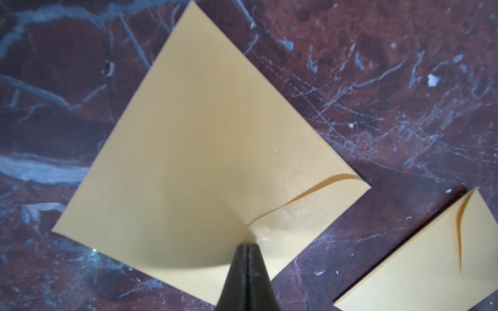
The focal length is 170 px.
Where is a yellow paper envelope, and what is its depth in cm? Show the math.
Location: (211, 156)
Edge pixels: (110, 256), (280, 94)
Apparent span = √((280 − 110)² + (256 − 94)²) = 235 px
True span ≈ 11.1 cm
Distance = focal length × true span / apparent span = 170 × 11.1 / 235 = 8.0 cm
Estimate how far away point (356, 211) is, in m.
0.10
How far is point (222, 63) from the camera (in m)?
0.07
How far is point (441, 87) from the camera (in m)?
0.08
